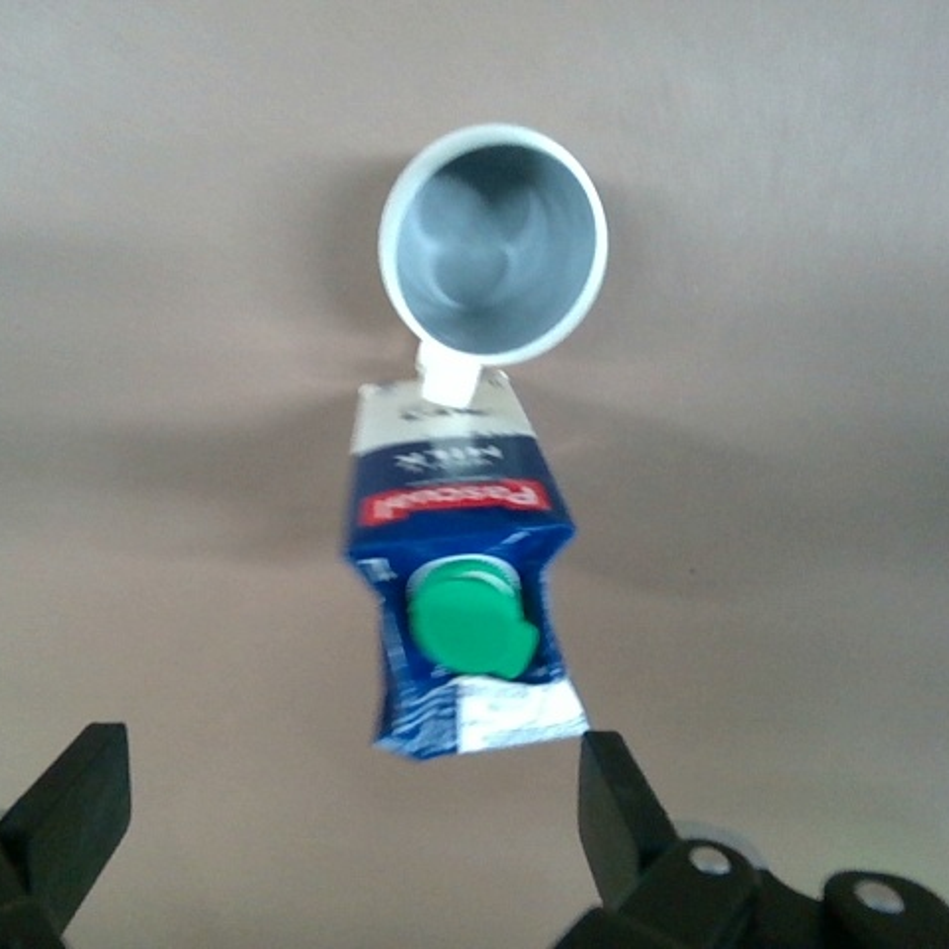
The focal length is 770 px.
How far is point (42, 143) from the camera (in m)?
0.348
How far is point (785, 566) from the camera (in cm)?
42.6
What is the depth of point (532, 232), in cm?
35.2
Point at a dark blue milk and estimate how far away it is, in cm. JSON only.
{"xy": [461, 594], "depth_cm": 22.5}
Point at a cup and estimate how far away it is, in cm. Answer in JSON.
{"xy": [491, 218], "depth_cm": 35.3}
